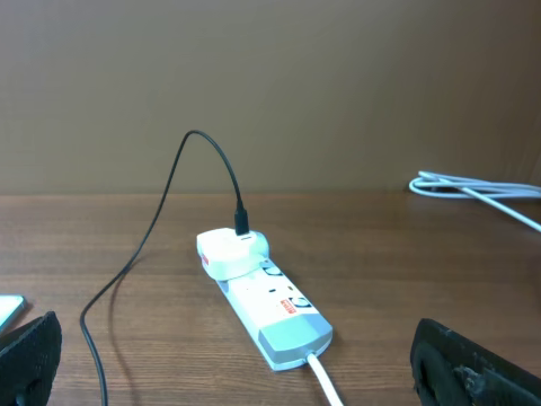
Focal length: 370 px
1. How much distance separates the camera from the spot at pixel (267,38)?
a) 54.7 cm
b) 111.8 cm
a)
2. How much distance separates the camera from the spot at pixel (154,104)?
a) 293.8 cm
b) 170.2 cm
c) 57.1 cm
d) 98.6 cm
c)
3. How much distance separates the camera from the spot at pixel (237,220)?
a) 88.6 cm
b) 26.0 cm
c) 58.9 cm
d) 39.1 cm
d)
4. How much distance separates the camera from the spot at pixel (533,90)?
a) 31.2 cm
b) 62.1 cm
b)
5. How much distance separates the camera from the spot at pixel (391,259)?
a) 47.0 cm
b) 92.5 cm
a)
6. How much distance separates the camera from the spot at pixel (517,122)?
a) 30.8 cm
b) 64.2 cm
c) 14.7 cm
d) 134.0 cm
b)
